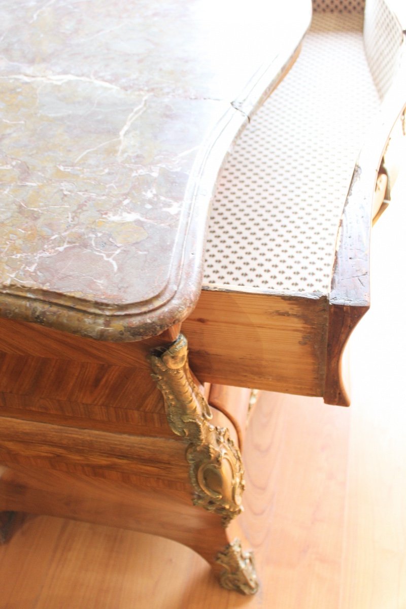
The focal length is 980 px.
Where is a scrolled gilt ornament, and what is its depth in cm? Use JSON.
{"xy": [200, 435], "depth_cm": 142.3}
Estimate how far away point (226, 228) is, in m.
1.68
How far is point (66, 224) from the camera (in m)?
1.28
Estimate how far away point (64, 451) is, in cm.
156.0
